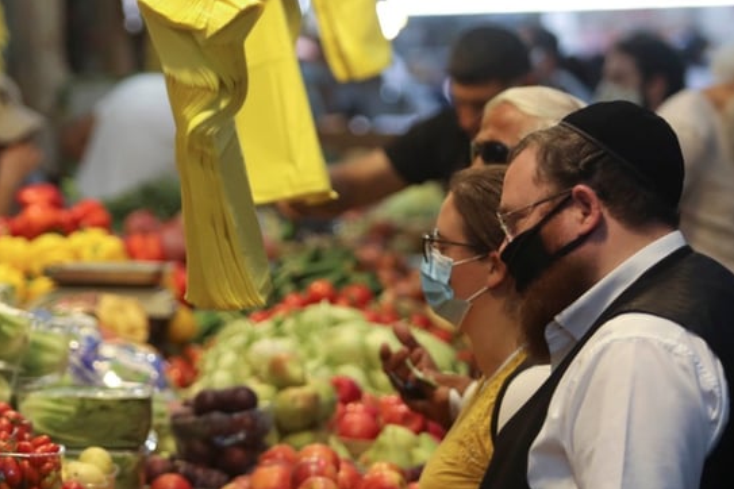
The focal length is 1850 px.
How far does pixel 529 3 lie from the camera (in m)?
31.5

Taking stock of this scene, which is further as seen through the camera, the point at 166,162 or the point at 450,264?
the point at 166,162

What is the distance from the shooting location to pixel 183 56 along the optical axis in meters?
3.78

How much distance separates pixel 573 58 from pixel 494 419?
35.3 feet

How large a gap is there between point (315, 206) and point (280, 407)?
0.65m

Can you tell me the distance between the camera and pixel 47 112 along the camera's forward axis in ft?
47.4

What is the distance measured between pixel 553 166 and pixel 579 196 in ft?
0.24

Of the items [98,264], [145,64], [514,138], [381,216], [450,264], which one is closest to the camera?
[450,264]

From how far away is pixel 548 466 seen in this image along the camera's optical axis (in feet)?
10.9

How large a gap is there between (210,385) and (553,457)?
286cm

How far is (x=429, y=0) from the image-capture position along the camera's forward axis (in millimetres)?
30986

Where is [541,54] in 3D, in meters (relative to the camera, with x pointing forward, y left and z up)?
(13.11, -1.22, 1.34)

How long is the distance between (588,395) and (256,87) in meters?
1.69

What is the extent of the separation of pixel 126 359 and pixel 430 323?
148 cm

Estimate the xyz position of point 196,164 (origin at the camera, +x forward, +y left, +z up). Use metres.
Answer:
(3.80, 0.35, 0.17)

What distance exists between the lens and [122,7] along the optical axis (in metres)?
17.2

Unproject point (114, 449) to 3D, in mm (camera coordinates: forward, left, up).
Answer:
(4915, 675, -547)

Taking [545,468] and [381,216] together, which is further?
[381,216]

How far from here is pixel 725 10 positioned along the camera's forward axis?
111ft

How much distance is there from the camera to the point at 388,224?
9314 mm

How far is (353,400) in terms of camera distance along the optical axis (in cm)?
582

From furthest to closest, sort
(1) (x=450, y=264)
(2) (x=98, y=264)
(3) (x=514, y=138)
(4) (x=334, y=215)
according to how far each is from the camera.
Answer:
(2) (x=98, y=264), (4) (x=334, y=215), (3) (x=514, y=138), (1) (x=450, y=264)

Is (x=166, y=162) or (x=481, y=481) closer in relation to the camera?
(x=481, y=481)
